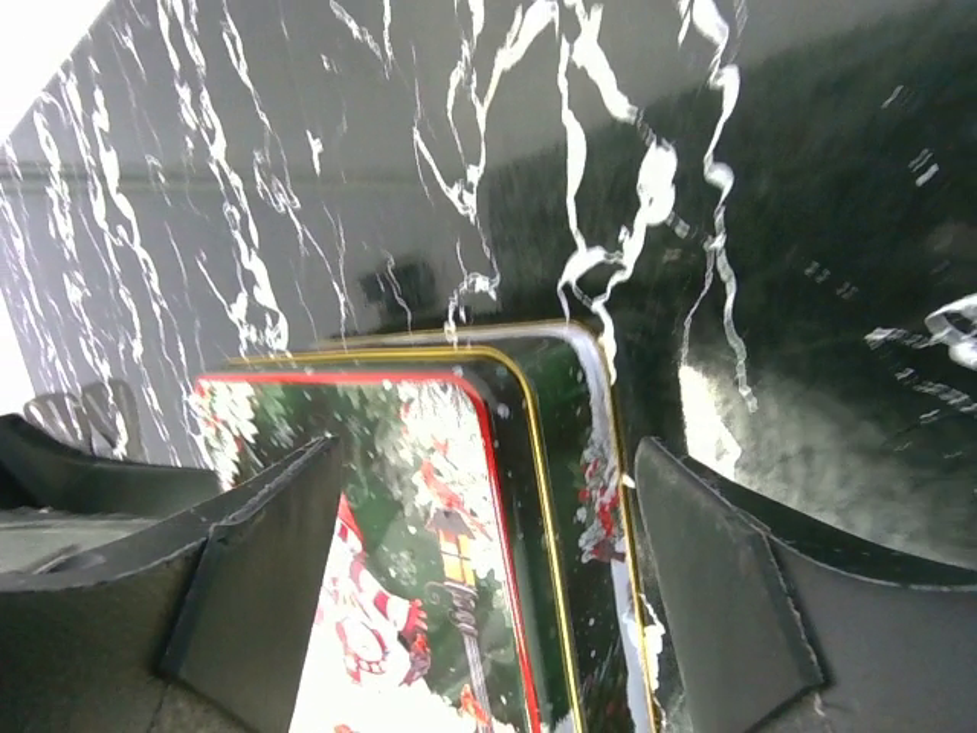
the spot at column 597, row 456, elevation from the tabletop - 1.5 centimetres
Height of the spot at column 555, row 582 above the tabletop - 4.7 centimetres
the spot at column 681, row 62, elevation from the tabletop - 0.0 centimetres
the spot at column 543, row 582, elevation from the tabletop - 5.2 centimetres
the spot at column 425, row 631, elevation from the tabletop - 6.3 centimetres
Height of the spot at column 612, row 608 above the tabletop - 1.8 centimetres
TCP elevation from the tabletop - 6.5 centimetres
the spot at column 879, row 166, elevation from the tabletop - 0.0 centimetres
